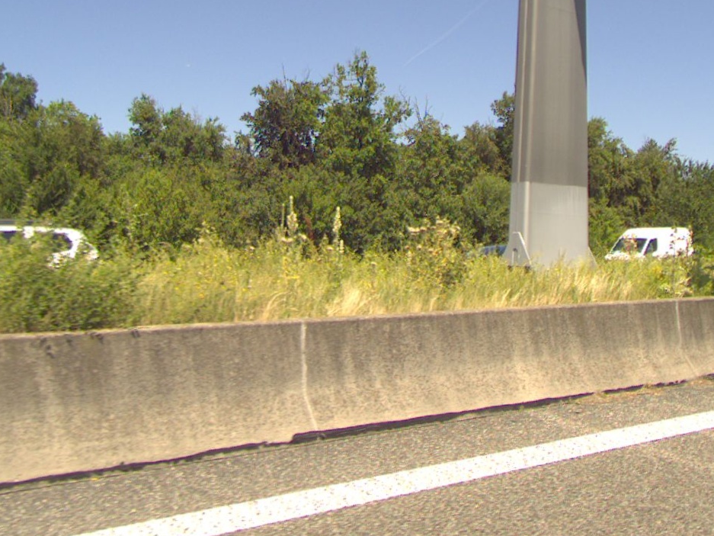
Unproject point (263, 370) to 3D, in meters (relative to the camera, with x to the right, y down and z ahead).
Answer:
(-0.65, 0.68, 5.15)

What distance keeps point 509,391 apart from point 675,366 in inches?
92.0

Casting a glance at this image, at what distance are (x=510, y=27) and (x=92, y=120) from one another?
52.2 meters

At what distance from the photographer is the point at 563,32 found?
973 centimetres

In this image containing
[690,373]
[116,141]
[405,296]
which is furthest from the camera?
[116,141]

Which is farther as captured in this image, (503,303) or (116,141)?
(116,141)

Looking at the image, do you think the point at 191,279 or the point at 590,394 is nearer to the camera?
the point at 191,279

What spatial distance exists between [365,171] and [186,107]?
15326 millimetres

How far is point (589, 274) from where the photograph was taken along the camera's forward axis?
25.9ft

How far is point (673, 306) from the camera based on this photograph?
8.02 metres

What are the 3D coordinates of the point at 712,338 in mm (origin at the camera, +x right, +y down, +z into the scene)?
(3758, 704, 8383)

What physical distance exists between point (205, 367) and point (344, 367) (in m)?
1.11

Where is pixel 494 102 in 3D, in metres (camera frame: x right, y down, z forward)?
(13.34, -15.64, 74.05)

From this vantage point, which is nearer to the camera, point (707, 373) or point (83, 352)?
point (83, 352)

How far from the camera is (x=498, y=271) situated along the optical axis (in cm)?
739

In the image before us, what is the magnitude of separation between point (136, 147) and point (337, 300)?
5419 cm

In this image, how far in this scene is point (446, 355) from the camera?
20.1 feet

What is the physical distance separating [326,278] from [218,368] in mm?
2449

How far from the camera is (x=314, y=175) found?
4895 centimetres

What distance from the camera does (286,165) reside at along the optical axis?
51.5m

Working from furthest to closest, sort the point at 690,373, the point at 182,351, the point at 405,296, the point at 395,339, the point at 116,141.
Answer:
the point at 116,141, the point at 690,373, the point at 405,296, the point at 395,339, the point at 182,351

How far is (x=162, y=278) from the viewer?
5411mm

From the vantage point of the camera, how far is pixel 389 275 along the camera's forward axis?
7.05 metres
